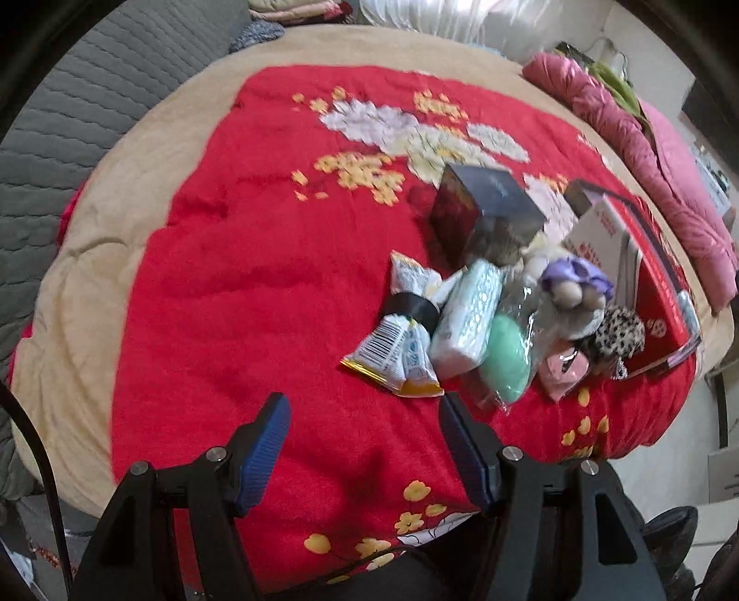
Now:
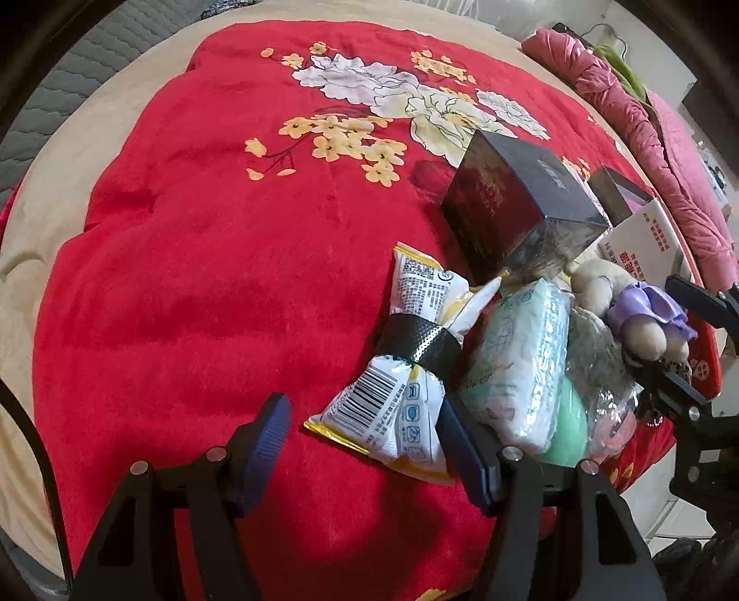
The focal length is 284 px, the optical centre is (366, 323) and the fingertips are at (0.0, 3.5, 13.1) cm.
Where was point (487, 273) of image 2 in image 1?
[457, 262]
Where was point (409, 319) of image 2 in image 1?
[405, 295]
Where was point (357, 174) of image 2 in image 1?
[369, 197]
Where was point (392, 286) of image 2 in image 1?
[392, 277]
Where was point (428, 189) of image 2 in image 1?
[419, 207]
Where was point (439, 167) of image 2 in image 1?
[427, 190]
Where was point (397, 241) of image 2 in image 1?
[393, 250]
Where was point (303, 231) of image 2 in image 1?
[334, 236]
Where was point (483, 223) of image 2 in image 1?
[452, 228]
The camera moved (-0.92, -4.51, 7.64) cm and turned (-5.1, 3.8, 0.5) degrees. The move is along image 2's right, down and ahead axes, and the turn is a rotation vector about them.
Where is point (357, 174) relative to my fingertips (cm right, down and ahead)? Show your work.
Same point in image 1: (369, 197)
Lens distortion: too large to triangulate
Estimated depth: about 16.4 cm
Right of the camera: about -0.6 cm
Down from the camera: about -9.5 cm
From the fingertips = (right, down, depth) - fingertips = (-0.6, -9.5, 16.4) - (0.0, 3.5, 13.1) = (-0.6, -13.0, 3.3) cm
Is that point where the fingertips would close? no
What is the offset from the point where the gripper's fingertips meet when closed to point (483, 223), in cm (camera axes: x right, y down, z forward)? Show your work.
Same point in image 1: (452, 228)
Lens distortion: large, but it mostly cancels out here
Corrected for the turn = (452, 228) rotated by (5.1, -3.8, -0.5) degrees = (433, 200)
Shift in x = 433 - 483 = -50 px
Pixels from centre = 433 - 366 = 67 px
Depth = (focal length * move right - pixels from centre * move ahead) / shift = (284 * (-0.92) - 67 * 7.64) / (-50) = (-261.28 - 511.88) / (-50) = -773.16 / (-50) = 15.5 cm
Right of the camera: about 7.1 cm
Down from the camera: about -6.0 cm
From the fingertips = (right, down, depth) - fingertips = (7.1, -6.0, 15.5) - (0.0, 3.5, 13.1) = (7.1, -9.5, 2.4) cm
Is that point where the fingertips would close? no
